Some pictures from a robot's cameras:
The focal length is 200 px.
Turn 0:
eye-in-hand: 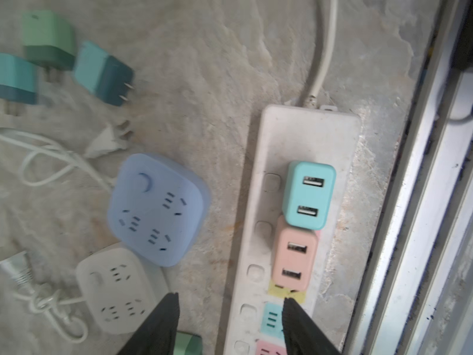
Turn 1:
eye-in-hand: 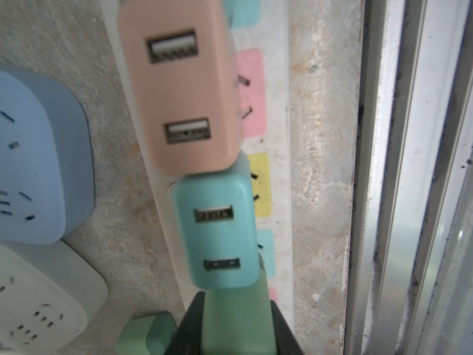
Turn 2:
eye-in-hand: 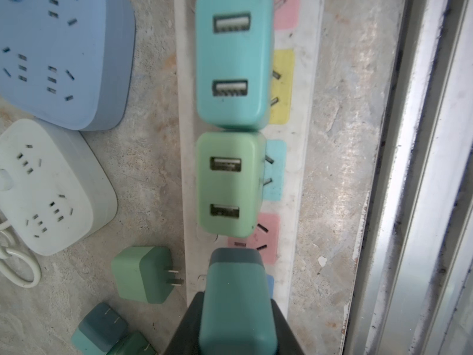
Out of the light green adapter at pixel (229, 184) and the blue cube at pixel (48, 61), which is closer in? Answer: the light green adapter
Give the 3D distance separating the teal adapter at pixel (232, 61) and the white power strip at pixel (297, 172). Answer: 7 centimetres
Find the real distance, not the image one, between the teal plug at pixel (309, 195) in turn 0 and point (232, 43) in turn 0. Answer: 16 centimetres
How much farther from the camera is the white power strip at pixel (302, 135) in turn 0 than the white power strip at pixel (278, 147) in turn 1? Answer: 7 centimetres
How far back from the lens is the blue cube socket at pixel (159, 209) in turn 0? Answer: 20 centimetres
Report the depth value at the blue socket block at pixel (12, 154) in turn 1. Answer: 10 centimetres
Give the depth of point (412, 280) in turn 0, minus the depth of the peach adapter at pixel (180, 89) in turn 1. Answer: 14 centimetres
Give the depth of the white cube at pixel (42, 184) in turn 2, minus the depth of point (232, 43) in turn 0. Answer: -4 centimetres
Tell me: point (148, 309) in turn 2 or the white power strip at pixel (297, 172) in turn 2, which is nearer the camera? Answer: the white power strip at pixel (297, 172) in turn 2
